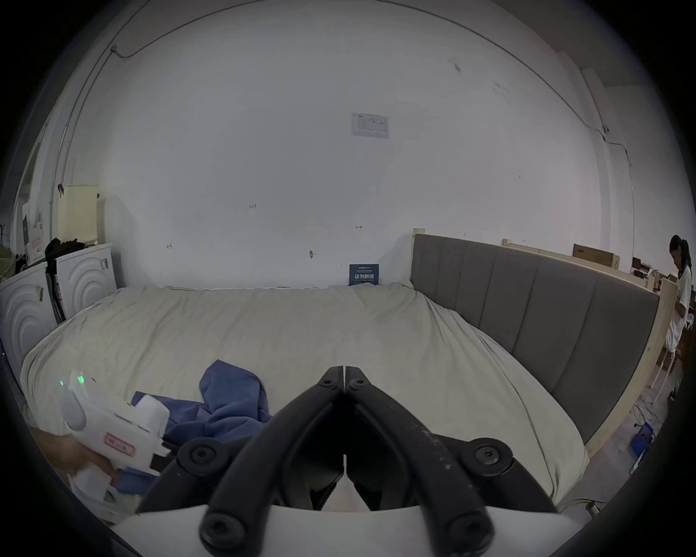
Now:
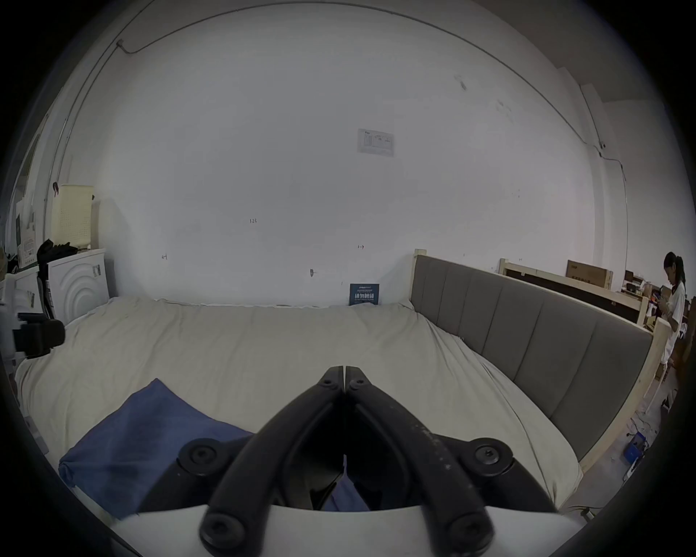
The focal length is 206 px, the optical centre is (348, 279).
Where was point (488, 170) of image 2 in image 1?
[486, 150]
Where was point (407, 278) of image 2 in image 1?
[406, 258]
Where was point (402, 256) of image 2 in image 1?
[401, 236]
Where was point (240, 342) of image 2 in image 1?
[238, 319]
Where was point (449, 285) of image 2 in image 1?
[445, 260]
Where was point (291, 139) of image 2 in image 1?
[286, 126]
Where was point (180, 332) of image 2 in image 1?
[182, 313]
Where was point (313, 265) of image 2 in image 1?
[311, 247]
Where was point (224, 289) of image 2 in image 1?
[226, 275]
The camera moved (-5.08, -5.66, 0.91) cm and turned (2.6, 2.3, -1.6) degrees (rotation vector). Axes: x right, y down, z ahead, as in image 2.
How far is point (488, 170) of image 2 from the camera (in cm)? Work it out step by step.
Match in image 1: (486, 150)
Lens distortion: too large to triangulate
Estimated depth: about 116.7 cm
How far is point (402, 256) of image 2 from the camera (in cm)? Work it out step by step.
Match in image 1: (401, 236)
Lens distortion: small
With the camera's turn undone = (401, 236) rotated by (-2.6, -2.3, 1.6) degrees = (393, 247)
Parallax in x = 393 - 402 = -9 px, too small to triangulate
Estimated depth: about 120.0 cm
